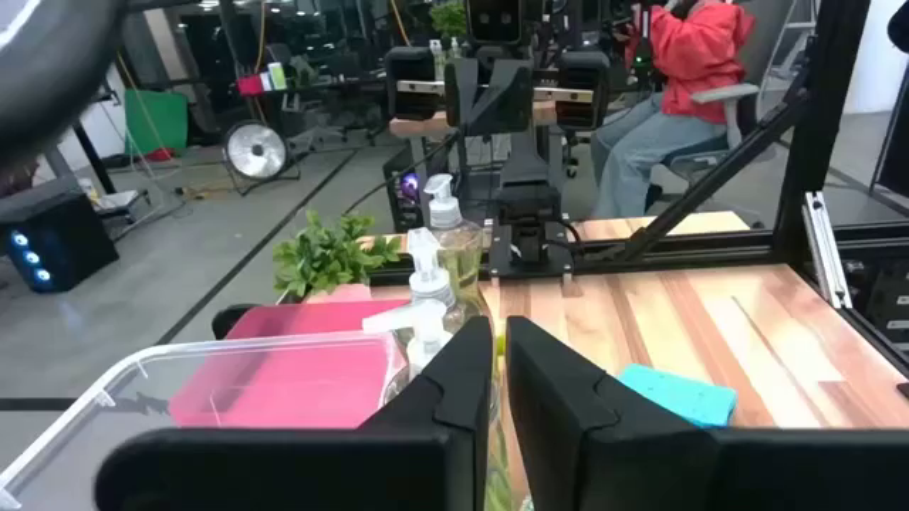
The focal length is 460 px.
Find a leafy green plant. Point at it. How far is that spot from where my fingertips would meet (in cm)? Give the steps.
Where the fingertips would meet: at (500, 340), depth: about 11.0 cm
Leafy green plant: at (323, 260), depth: about 56.2 cm
Forward = object depth - fingertip depth = 56.2 - 11.0 = 45.2 cm
Right of the fingertips: about -17.5 cm
Down from the fingertips: about -1.8 cm
Total distance = sqrt(forward^2 + right^2 + down^2) = sqrt(45.2^2 + (-17.5)^2 + (-1.8)^2) = 48.5 cm
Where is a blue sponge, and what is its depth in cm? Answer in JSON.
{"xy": [702, 402], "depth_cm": 39.7}
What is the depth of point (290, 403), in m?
0.391
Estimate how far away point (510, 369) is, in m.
0.094
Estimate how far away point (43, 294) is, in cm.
273.3
